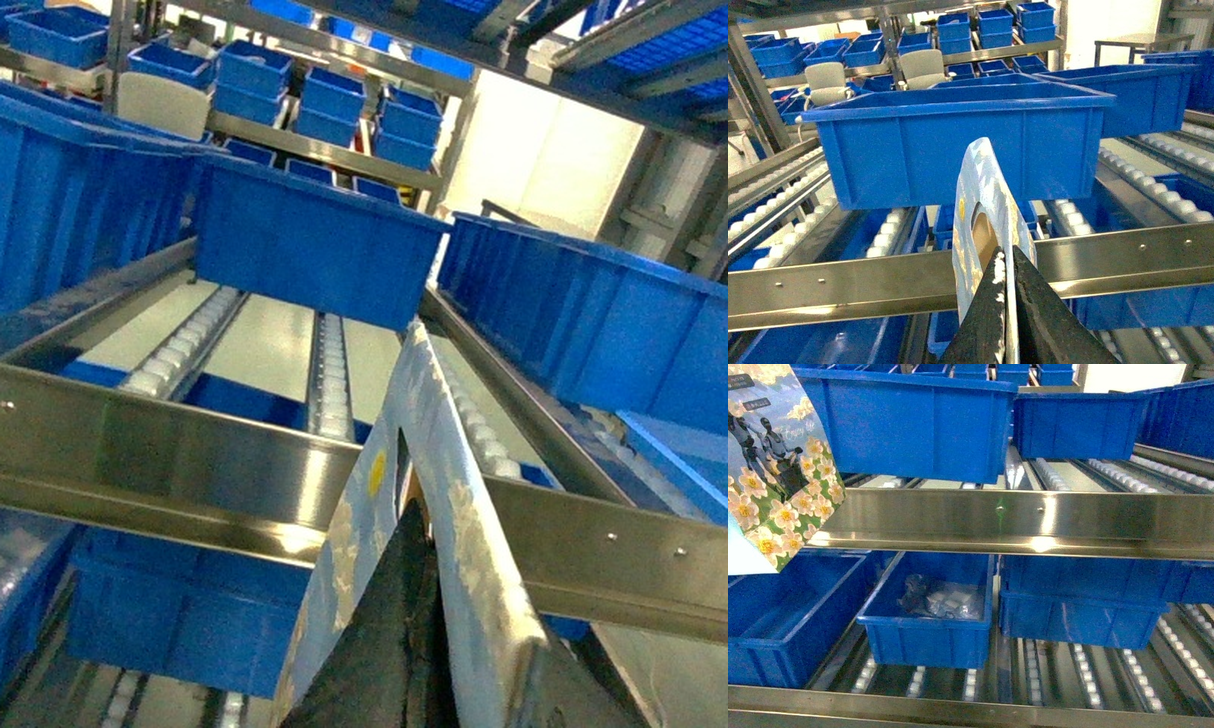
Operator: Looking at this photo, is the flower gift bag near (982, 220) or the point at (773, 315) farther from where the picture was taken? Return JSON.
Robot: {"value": "point at (773, 315)"}
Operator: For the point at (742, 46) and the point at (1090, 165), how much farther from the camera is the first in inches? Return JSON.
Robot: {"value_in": 17.2}
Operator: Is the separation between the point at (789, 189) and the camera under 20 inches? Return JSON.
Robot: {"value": false}
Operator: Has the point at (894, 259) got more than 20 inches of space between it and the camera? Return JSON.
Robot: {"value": false}
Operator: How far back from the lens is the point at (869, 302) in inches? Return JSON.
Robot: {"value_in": 16.4}
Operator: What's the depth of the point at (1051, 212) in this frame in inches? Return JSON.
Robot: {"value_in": 22.2}
